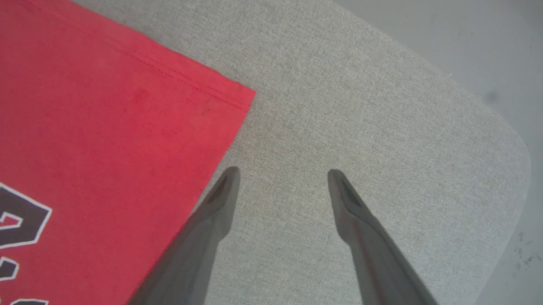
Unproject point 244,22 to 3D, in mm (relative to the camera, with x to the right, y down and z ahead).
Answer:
(-22, -108, 183)

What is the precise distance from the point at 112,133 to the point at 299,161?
149mm

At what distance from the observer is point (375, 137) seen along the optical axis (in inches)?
8.16

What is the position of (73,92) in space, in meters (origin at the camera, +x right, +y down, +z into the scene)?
(-0.147, -0.045, 0.162)

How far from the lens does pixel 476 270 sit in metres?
0.244

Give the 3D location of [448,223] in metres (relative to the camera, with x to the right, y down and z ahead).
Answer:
(0.188, 0.076, 0.229)

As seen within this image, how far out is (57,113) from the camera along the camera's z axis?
0.161 meters

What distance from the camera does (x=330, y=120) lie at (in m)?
0.198

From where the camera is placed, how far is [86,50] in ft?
0.531

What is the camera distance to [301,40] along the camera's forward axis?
192mm

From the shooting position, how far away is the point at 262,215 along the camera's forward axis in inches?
7.52

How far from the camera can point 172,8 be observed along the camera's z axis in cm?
17.3

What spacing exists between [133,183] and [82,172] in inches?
1.45

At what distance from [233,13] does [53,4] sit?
0.134m

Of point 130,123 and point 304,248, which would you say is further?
point 304,248

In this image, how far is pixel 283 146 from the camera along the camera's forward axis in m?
0.191

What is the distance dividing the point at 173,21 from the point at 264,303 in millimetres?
250

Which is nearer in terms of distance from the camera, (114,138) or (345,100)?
(114,138)

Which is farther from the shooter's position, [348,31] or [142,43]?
[348,31]

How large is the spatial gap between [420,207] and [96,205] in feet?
0.950

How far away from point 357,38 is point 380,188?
0.465 feet
